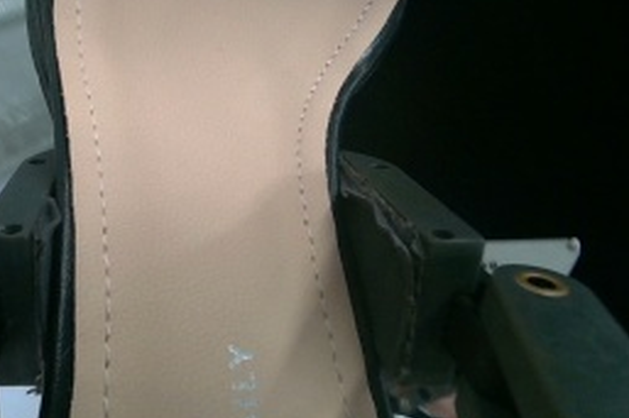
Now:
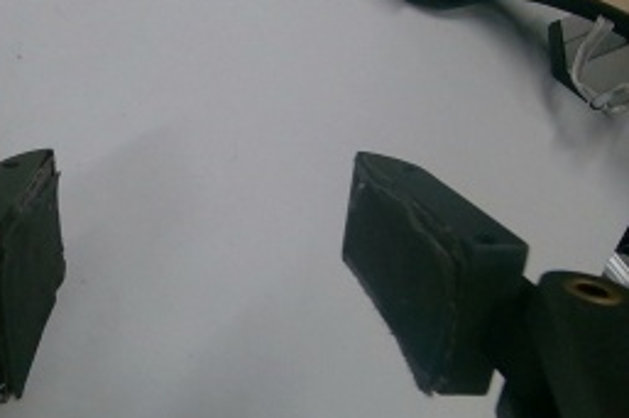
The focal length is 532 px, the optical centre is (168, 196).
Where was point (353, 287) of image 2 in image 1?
out of view
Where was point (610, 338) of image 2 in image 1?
on the gripper
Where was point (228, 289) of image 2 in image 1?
out of view
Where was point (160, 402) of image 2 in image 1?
out of view
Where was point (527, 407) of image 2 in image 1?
on the gripper
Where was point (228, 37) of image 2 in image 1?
out of view
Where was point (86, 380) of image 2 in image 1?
out of view
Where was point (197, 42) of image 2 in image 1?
out of view
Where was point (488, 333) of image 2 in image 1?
on the gripper
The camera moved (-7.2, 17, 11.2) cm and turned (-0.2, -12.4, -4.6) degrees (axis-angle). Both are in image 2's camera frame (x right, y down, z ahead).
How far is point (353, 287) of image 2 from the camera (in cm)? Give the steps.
Match in image 1: out of view, so can't triangulate
Estimated depth ≈ 17.6 cm
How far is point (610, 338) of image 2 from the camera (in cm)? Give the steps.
Match in image 1: it moves with the camera, so can't triangulate
Estimated depth ≈ 6.1 cm
